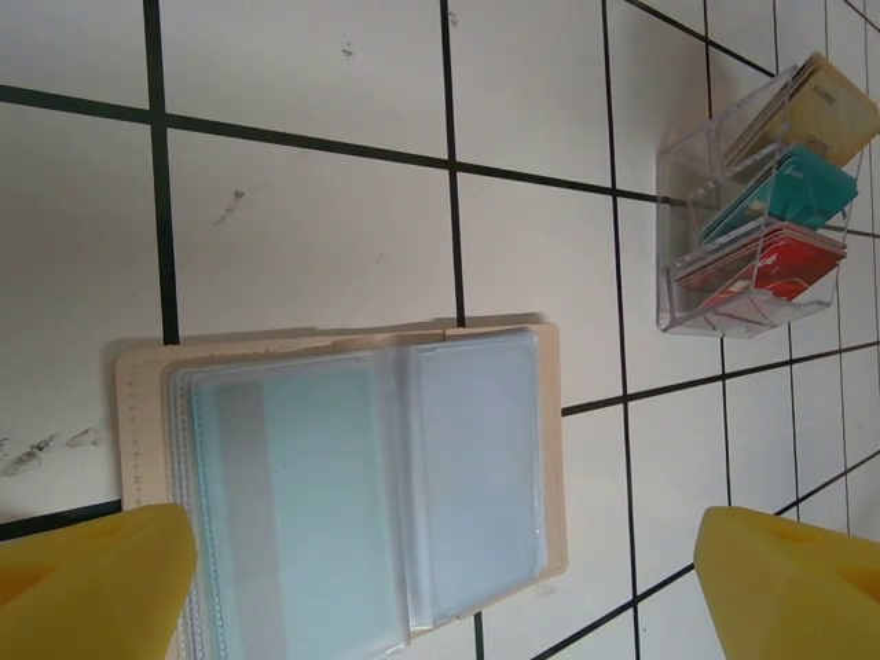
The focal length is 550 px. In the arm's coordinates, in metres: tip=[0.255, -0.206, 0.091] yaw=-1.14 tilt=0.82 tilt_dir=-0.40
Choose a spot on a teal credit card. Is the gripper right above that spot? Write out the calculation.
Teal credit card: pixel (805, 191)
Where the gripper would land: (276, 465)
Error right in the picture ≈ 0.241 m
Error up in the picture ≈ 0.114 m
Picture right, in the arm's axes = (cos(yaw), sin(yaw)) = (cos(-1.14), sin(-1.14)) = (0.418, -0.909)
Picture up, in the arm's axes = (-sin(yaw), cos(yaw)) = (0.909, 0.418)
Move = error right · picture right + error up · picture up = 0.241 · (0.418, -0.909) + 0.114 · (0.909, 0.418) = (0.204, -0.171) m
New position = tip + move = (0.255, -0.206) + (0.204, -0.171) = (0.459, -0.377) m
Length of the move = √(0.204² + (-0.171)²) = 0.266 m
Lined up (within 0.02 m)? 0.266 ≥ 0.02, so no
